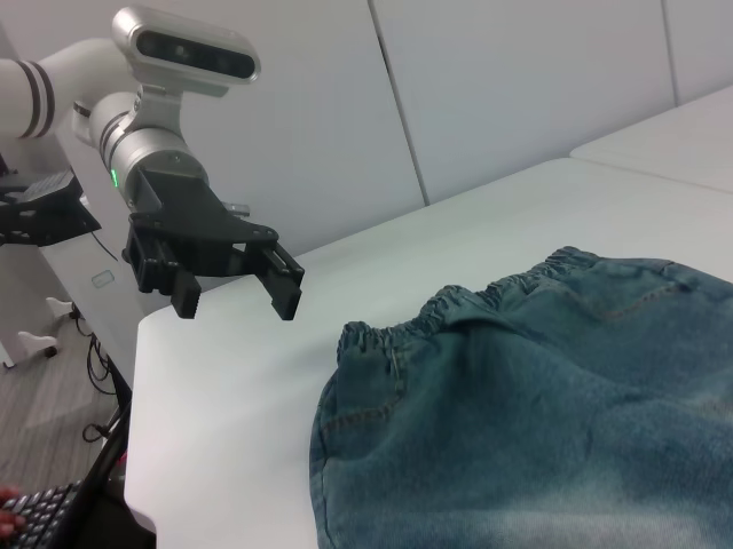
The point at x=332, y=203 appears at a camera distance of 88.4 centimeters.
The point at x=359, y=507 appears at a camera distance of 42.3 centimeters.
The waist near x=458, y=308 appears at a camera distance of 57.3 centimeters.
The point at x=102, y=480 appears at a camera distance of 77.3 centimeters.
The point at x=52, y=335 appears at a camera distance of 297.9 centimeters.
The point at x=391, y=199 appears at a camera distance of 90.3 centimeters.
